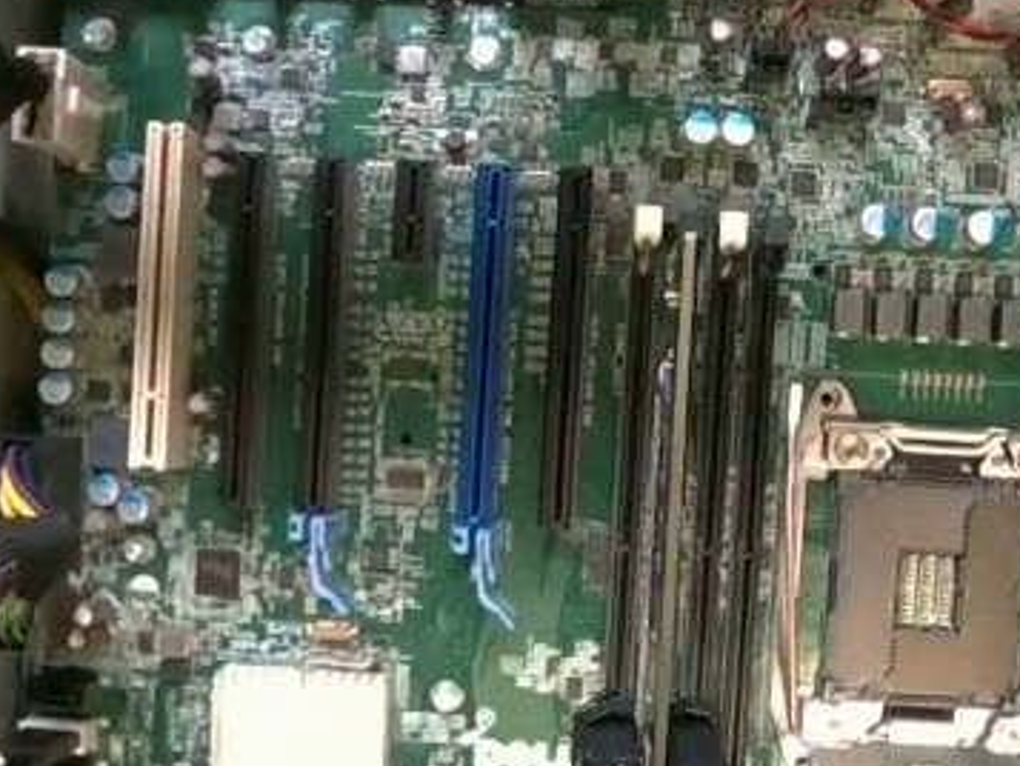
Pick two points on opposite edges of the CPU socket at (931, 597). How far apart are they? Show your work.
True size ≈ 8.1 cm
Edge pixels: (925, 746), (938, 426)
Size in the image = √((938 - 925)² + (746 - 426)²) = 320 px
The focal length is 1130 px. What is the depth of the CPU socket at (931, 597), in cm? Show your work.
Distance from the camera = focal length × true size / size in the image = 1130 × 8.1 / 320 = 28.6 cm
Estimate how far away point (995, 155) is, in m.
0.284
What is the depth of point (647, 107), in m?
0.286
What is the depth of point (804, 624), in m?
0.287
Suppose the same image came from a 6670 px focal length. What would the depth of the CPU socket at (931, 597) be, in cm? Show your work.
Distance from the camera = focal length × true size / size in the image = 6670 × 8.1 / 320 = 168.8 cm
